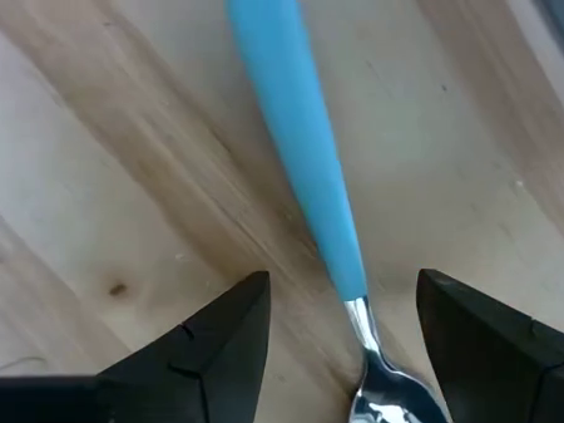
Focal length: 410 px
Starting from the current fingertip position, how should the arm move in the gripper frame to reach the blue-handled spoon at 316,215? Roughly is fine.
left 10 mm; up 23 mm; back 3 mm
